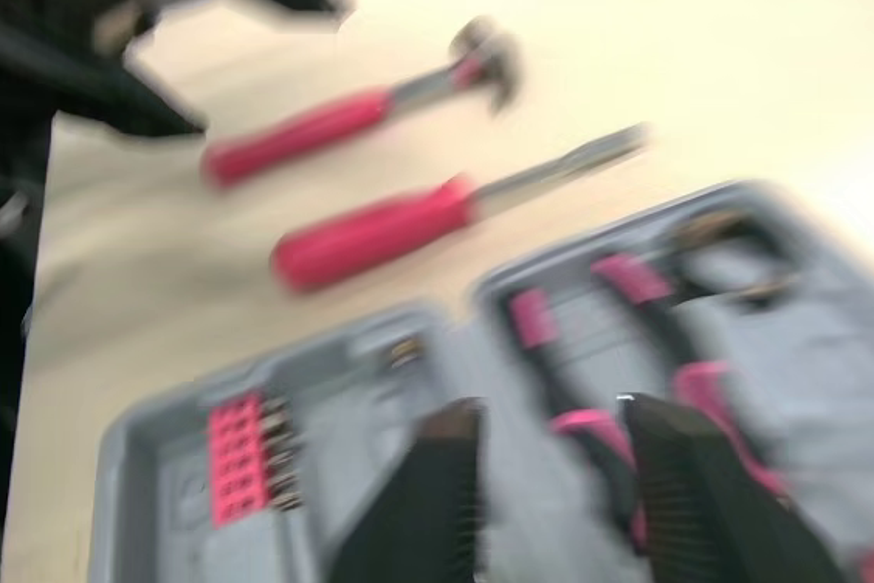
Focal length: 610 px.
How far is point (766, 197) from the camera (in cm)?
21.8
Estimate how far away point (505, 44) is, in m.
0.373
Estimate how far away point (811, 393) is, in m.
0.172
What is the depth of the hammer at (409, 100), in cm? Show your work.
Real span ≈ 18.6 cm
Endpoints: (226, 187), (514, 51)
Apparent span = √((514 - 226)² + (187 - 51)²) = 318 px
Depth = focal length · real span / apparent span = 610 · 18.6 / 318 = 35.7 cm
